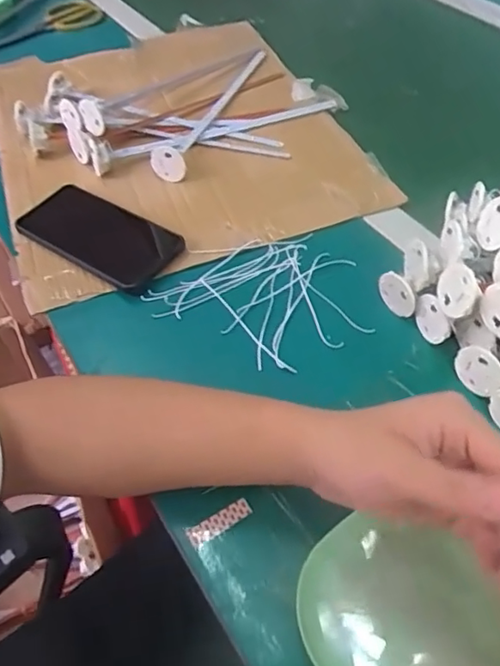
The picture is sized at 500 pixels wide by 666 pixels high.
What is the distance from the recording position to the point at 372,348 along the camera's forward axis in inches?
17.94

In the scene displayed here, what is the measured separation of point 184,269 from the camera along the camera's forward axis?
0.52 m

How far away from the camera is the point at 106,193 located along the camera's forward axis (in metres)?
0.60

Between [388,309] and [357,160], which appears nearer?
[388,309]

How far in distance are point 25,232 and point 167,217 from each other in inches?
5.73

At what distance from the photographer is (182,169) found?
602mm

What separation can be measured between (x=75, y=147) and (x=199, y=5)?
0.72 meters

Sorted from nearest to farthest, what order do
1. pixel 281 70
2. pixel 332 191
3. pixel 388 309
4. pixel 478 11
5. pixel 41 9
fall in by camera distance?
pixel 388 309 → pixel 332 191 → pixel 281 70 → pixel 478 11 → pixel 41 9

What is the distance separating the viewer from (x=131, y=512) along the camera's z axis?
2.786ft

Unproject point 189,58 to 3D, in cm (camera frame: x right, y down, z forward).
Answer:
(-8.6, -38.9, 79.6)

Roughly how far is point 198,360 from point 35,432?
144 mm

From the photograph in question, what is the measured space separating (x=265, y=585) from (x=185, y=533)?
6.1cm

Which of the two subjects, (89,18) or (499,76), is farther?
(89,18)

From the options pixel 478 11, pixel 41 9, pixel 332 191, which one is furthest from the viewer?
pixel 41 9

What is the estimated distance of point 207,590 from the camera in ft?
1.15

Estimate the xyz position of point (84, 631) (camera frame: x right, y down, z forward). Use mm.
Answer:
(-178, 321, 609)

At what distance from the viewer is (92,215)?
0.58 metres

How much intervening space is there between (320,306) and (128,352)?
0.17m

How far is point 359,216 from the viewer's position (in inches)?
21.95

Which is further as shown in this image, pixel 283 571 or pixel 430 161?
pixel 430 161

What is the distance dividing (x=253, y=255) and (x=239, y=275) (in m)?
0.03

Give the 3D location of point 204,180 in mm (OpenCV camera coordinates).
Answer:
(-50, -166, 611)

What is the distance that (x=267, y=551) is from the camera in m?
0.37
